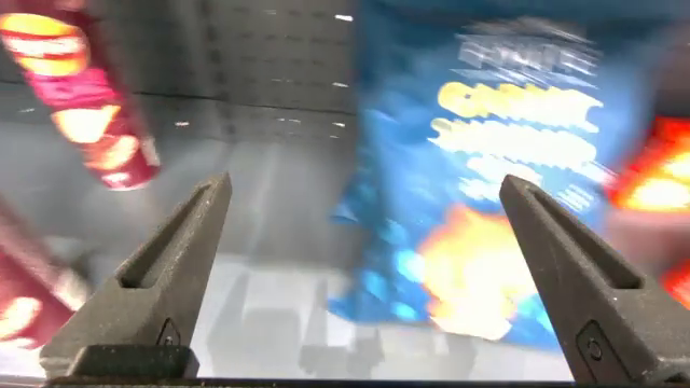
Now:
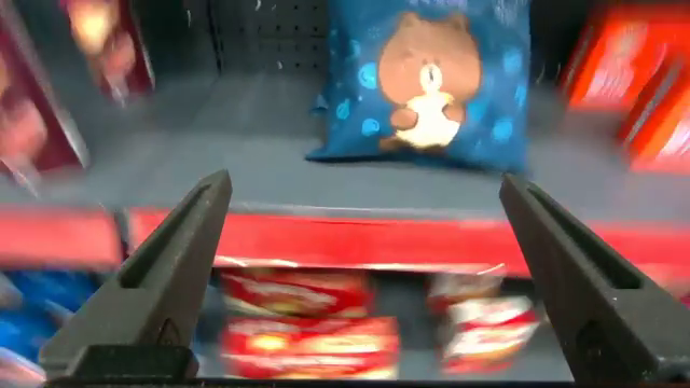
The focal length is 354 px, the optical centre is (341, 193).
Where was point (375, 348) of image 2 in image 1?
out of view
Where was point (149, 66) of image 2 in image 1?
[151, 148]
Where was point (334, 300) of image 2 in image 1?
hidden
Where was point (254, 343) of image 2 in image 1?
out of view
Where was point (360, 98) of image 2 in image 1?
[399, 283]
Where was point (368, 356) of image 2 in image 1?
out of view
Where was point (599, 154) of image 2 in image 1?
hidden
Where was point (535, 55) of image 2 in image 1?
hidden
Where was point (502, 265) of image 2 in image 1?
out of view
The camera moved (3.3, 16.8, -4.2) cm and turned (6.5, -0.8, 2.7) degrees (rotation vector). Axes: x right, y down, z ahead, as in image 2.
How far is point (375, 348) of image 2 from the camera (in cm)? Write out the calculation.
Match in image 1: out of view, so can't triangulate
Depth by eye ≈ 51.6 cm
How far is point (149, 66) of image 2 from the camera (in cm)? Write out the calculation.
Match in image 1: (151, 148)
Lens distortion: small
With the camera's turn undone = (151, 148) rotated by (-6.5, 0.8, -2.7) degrees = (158, 197)
Disparity in y = 197 − 66 = 131 px
Pixels from centre = 197 − 193 = 4 px
Depth = (focal length × move down − pixels from centre × move ahead) / disparity = (354 × 16.8 − 4 × (-4.2)) / 131 = (5947.2 − (-16.8)) / 131 = 5964 / 131 = 45.5 cm
